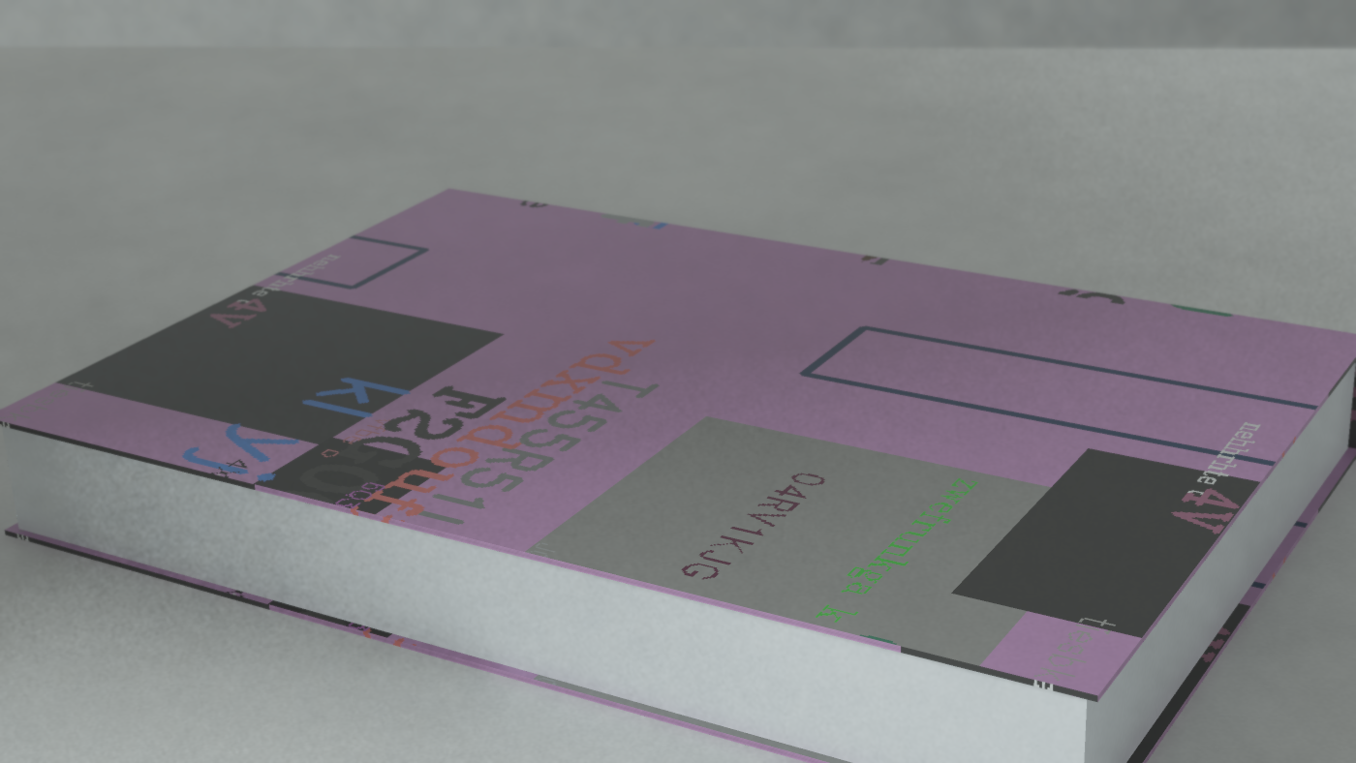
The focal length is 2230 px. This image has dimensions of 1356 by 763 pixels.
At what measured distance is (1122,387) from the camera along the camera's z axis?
14.88 inches

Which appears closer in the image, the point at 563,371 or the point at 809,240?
the point at 563,371

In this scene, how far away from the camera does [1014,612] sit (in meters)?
0.309

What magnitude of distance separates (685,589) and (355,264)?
15.4cm

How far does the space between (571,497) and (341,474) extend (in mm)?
39

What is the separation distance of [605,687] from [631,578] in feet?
0.071

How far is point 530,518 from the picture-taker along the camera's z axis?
13.39 inches

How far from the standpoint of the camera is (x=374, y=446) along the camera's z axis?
0.366 m

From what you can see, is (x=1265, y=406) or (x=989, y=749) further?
(x=1265, y=406)

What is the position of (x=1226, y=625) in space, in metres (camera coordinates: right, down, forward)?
(0.085, 0.038, 0.347)

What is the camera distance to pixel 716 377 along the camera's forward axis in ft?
1.273

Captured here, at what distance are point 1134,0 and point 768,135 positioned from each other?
3.094 m

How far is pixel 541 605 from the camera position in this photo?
33.4 cm

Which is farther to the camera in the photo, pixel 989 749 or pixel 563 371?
pixel 563 371

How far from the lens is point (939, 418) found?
36.9 centimetres

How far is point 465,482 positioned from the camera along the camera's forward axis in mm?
353

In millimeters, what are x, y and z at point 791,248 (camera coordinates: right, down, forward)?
(23, -27, 447)

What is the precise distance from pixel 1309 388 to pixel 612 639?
0.426 ft

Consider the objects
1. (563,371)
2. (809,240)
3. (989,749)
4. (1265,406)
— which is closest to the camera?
(989,749)

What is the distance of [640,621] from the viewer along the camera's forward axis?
0.325 m

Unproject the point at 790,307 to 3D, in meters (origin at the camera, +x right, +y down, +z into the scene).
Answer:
(0.021, -0.014, 0.417)

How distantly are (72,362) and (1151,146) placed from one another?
0.910 ft

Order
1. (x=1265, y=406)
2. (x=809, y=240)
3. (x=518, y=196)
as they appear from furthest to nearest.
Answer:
(x=518, y=196)
(x=809, y=240)
(x=1265, y=406)
